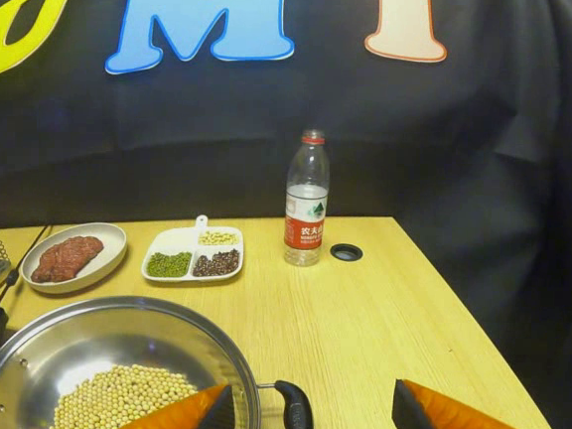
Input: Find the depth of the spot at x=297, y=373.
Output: 0.285 m.
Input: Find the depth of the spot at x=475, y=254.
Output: 0.598 m.
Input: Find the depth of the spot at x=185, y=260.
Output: 0.468 m.
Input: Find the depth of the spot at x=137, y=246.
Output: 0.532 m.
